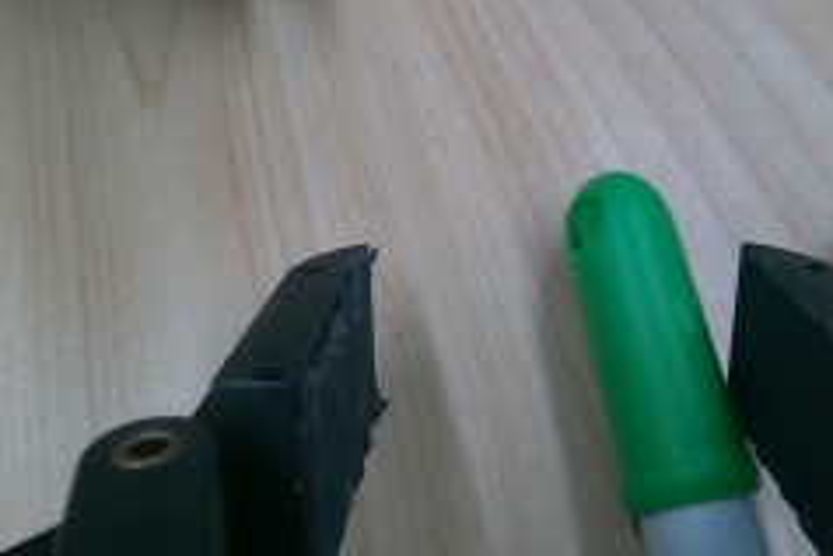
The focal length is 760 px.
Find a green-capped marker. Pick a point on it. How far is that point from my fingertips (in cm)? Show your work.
Where the fingertips would meet: pixel (549, 293), depth ~ 11.2 cm
Green-capped marker: pixel (687, 466), depth ~ 8.9 cm
Forward = object depth - fingertip depth = 8.9 - 11.2 = -2.3 cm
Right of the fingertips ~ 1.5 cm
Down from the fingertips ~ 1.9 cm
Total distance = sqrt(forward**2 + right**2 + down**2) = sqrt((-2.3)**2 + 1.5**2 + 1.9**2) = 3.3 cm
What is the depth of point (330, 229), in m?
0.119
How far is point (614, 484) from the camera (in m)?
0.104
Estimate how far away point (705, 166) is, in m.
0.127
